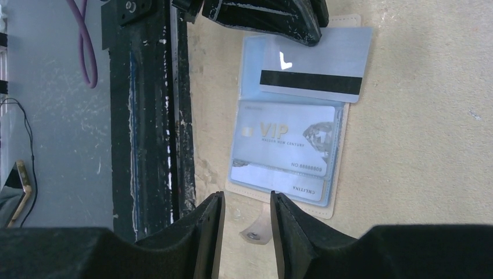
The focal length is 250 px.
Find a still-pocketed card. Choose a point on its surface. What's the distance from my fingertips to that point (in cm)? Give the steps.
Where the fingertips would meet: pixel (247, 187), depth: about 14.8 cm
Still-pocketed card: pixel (285, 131), depth: about 21.0 cm
Ahead = object depth - fingertip depth = 21.0 - 14.8 = 6.2 cm
Right of the fingertips: about 3.0 cm
Down from the fingertips: about -3.6 cm
Total distance = sqrt(ahead^2 + right^2 + down^2) = sqrt(6.2^2 + 3.0^2 + (-3.6)^2) = 7.8 cm
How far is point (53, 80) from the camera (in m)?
0.445
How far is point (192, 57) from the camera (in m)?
0.282
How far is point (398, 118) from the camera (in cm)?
17.7
